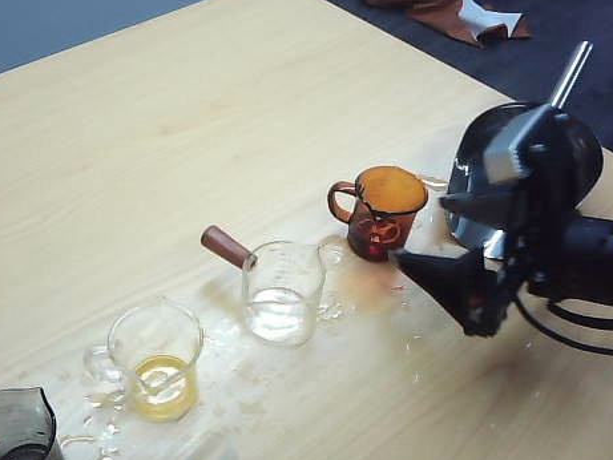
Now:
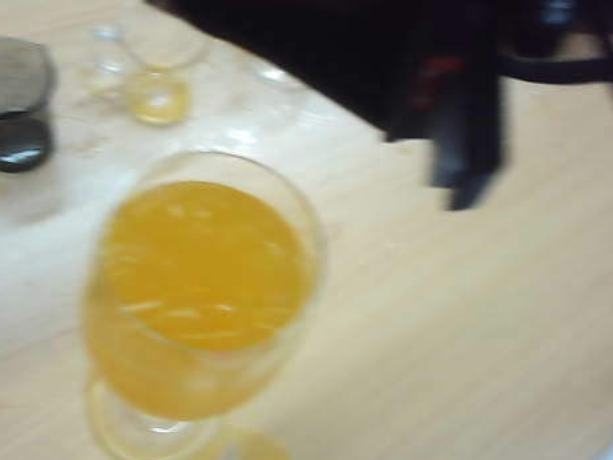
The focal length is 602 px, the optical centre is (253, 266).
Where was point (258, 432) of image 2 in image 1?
out of view
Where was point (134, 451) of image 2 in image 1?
out of view
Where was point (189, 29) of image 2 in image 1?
[182, 311]
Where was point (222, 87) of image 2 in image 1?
[224, 362]
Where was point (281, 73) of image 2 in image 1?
[279, 333]
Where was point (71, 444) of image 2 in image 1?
out of view
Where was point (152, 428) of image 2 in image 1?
out of view
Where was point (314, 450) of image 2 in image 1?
out of view
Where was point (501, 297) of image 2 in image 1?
out of view
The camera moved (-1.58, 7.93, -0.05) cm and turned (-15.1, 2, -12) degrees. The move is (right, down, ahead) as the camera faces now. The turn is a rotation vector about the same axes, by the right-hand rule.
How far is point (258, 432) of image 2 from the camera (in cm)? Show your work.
Same point in image 1: out of view, so can't triangulate
Estimated depth ≈ 35.0 cm
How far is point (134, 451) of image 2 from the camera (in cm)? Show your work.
Same point in image 1: out of view, so can't triangulate
Estimated depth ≈ 33.1 cm
